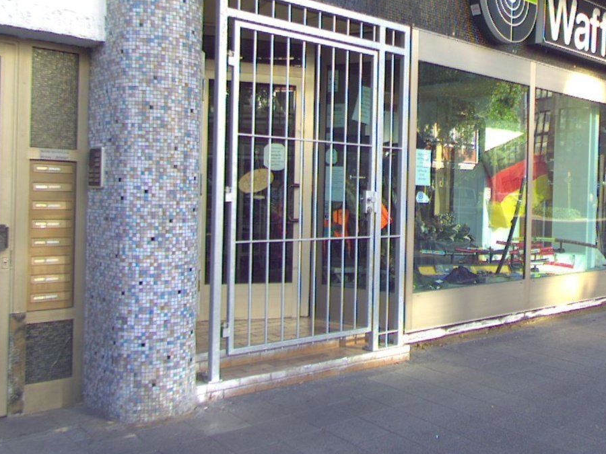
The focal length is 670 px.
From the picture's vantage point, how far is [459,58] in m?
5.74

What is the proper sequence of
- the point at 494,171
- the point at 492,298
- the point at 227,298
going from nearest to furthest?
the point at 227,298, the point at 492,298, the point at 494,171

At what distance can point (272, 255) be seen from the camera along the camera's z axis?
17.3ft

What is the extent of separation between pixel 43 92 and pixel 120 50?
575 mm

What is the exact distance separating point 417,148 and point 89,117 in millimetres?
2549

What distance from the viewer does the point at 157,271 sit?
161 inches

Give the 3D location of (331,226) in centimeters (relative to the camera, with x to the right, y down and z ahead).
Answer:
(26, 0, 575)

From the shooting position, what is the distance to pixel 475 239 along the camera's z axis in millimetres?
7687

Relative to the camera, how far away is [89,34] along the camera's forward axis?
4.17 meters

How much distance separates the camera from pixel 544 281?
6778mm

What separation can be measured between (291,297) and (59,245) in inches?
88.7

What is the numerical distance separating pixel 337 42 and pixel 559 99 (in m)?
4.29

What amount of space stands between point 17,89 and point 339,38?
2203mm

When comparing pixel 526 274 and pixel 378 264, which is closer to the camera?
pixel 378 264

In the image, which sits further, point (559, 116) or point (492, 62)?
point (559, 116)

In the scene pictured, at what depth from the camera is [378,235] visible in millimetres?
5289

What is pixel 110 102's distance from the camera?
4168 millimetres

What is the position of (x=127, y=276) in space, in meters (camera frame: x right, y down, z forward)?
(-1.02, 0.27, 4.10)

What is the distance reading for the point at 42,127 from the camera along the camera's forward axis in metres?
4.25

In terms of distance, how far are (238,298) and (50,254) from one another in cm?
197

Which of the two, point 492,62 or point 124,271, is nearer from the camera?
point 124,271

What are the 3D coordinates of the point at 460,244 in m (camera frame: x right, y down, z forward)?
(1.71, 0.18, 7.07)

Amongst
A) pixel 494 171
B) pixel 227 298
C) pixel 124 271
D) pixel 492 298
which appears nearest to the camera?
pixel 124 271
